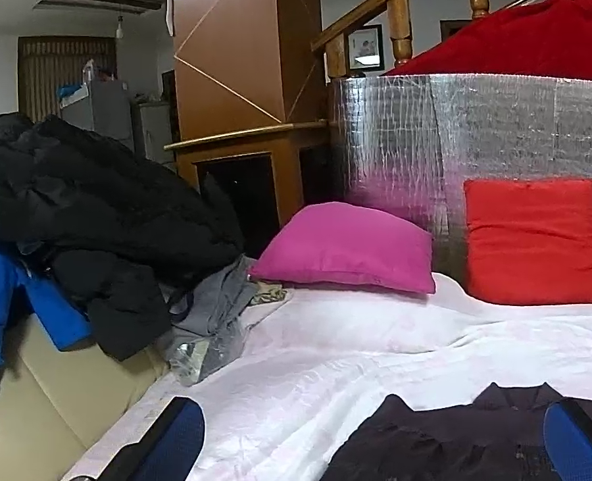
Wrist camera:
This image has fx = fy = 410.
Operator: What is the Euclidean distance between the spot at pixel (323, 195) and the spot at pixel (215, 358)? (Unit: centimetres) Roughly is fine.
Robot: 66
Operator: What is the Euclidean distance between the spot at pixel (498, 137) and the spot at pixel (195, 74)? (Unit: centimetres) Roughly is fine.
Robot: 93
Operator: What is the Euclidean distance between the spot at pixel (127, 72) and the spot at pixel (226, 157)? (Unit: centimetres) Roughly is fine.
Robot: 475
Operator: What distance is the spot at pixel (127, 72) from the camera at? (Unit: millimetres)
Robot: 4866
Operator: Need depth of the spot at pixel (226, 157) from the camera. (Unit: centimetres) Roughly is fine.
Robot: 117
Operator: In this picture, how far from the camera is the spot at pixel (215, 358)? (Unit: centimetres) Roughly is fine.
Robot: 81
